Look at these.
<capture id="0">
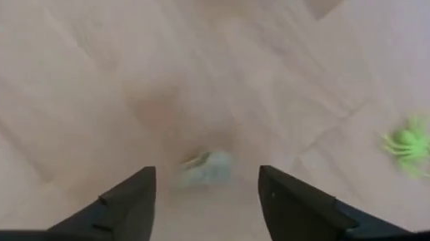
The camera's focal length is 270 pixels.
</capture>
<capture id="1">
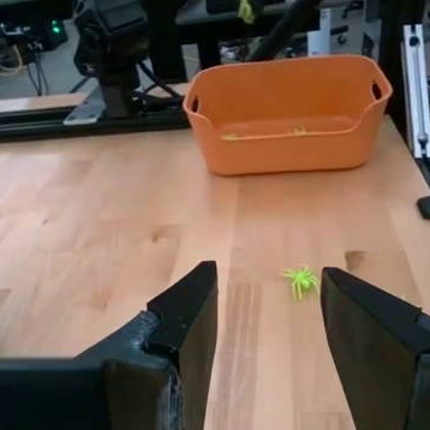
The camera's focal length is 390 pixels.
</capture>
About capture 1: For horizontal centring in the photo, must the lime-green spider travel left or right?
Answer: Left.
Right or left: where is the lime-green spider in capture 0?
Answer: Right.
